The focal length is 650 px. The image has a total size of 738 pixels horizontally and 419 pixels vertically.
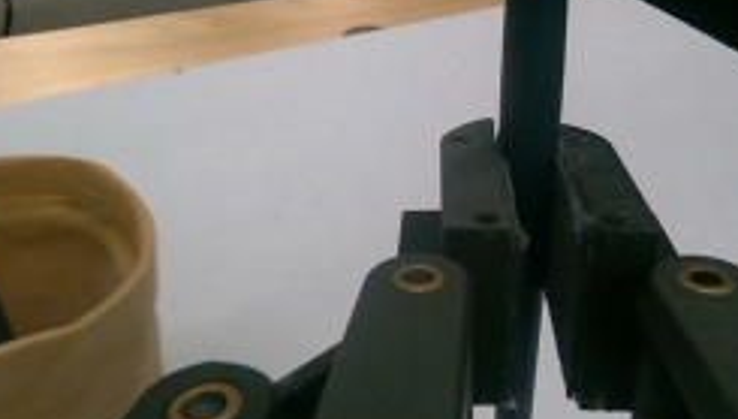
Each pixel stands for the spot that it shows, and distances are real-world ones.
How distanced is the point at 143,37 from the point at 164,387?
38.8 cm

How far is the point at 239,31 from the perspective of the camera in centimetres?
43.8

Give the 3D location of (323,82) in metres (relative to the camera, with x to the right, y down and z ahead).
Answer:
(-0.024, -0.071, 0.365)

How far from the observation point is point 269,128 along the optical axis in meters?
0.328

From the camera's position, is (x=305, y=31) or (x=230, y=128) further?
(x=305, y=31)

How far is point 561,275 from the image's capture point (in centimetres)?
8.8

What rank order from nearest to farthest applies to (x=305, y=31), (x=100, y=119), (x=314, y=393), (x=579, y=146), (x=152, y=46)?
(x=314, y=393) → (x=579, y=146) → (x=100, y=119) → (x=152, y=46) → (x=305, y=31)

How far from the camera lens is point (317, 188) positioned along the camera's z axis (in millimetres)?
298

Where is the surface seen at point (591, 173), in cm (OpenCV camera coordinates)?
(3.1, -0.5, 8.9)

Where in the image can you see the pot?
(13, 308)

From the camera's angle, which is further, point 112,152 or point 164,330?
point 112,152

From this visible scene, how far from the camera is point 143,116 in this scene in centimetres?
32.2

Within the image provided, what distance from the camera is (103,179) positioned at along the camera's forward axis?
177 millimetres

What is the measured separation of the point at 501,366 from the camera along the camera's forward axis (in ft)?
0.268

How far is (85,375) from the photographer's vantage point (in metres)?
0.151

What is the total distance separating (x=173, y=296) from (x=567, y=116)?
243 mm

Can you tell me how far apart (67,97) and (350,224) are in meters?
0.152

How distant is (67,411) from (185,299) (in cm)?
9.2
